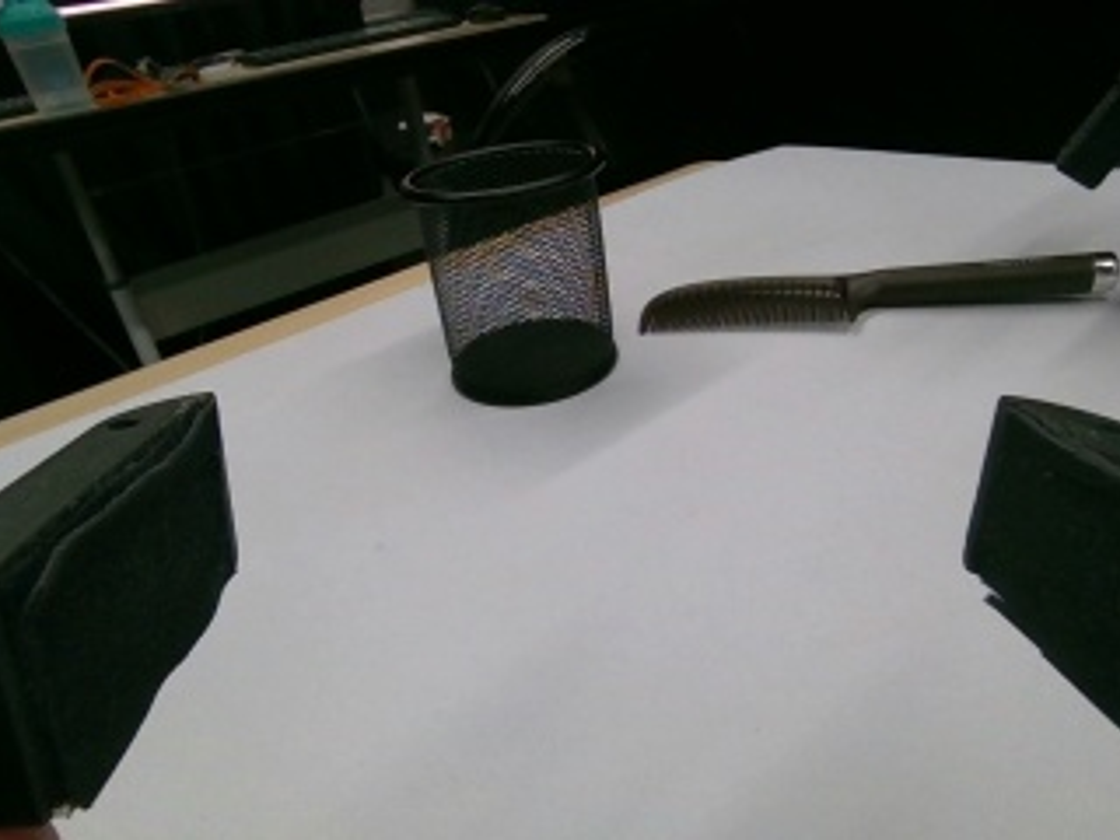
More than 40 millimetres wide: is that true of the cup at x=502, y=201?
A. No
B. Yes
B. Yes

